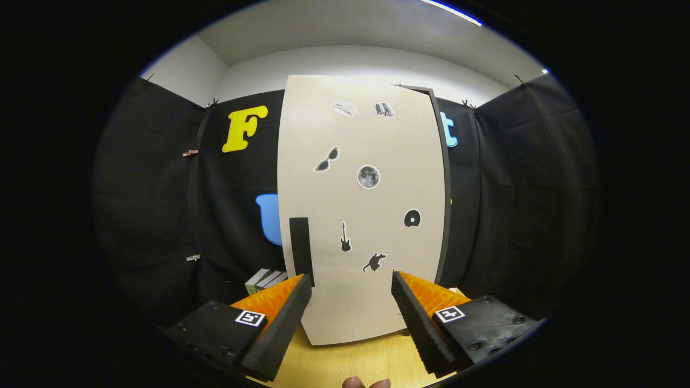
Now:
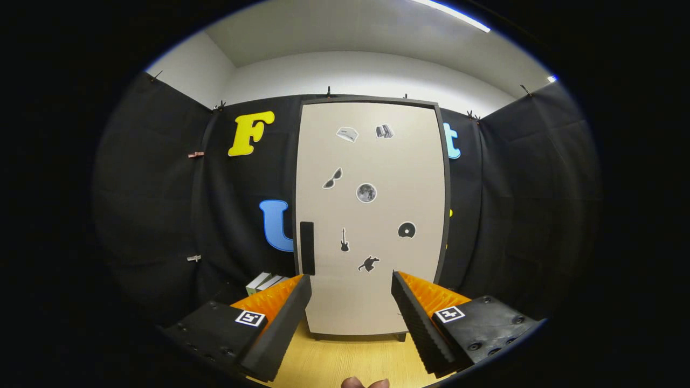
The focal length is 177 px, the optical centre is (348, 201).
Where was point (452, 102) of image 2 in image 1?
[447, 92]
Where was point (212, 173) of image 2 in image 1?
[207, 171]
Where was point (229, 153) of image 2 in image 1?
[223, 149]
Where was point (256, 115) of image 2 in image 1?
[249, 110]
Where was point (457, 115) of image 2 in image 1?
[452, 104]
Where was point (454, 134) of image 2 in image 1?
[450, 123]
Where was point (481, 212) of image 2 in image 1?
[481, 201]
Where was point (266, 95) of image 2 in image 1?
[259, 90]
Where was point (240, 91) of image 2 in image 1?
[232, 88]
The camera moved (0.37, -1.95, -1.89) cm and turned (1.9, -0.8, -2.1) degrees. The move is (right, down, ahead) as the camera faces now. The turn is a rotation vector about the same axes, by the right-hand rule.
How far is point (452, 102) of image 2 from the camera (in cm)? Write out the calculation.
Same point in image 1: (447, 92)
Lens distortion: too large to triangulate
Depth ~ 89.2 cm
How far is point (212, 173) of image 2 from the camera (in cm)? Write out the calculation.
Same point in image 1: (207, 171)
Lens distortion: too large to triangulate
Depth ~ 79.3 cm
